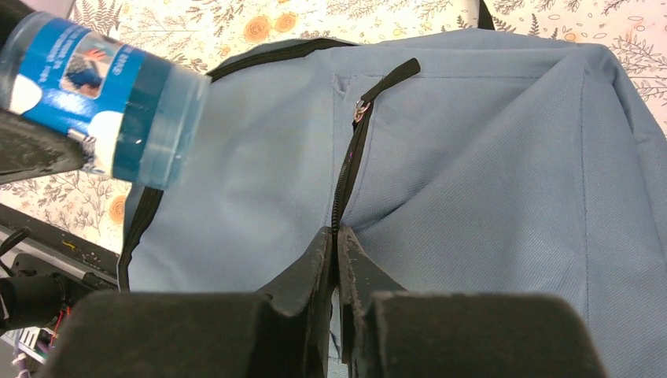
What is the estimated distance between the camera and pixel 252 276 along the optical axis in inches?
10.63

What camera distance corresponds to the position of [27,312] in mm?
403

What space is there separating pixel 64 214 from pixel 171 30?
310 millimetres

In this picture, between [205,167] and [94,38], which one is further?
[205,167]

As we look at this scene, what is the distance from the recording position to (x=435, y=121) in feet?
0.794

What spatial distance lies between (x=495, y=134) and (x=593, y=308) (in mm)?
115

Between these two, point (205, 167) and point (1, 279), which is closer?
point (205, 167)

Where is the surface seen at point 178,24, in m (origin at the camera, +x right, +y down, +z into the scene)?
(-0.230, -0.244, 0.489)

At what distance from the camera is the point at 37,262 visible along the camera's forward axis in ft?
1.561

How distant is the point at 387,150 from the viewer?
243mm

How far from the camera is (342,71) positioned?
0.280 m

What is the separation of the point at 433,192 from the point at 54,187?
1.842ft

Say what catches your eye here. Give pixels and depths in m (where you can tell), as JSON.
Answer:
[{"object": "blue bottle", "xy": [102, 94], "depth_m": 0.136}, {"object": "zipper", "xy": [350, 157]}]

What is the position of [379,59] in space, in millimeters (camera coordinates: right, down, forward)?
(34, -106, 271)

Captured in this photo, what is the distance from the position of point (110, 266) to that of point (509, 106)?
506mm

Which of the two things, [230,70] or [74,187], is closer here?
[230,70]

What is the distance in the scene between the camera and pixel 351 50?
283 mm

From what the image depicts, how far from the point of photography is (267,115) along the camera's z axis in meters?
0.300
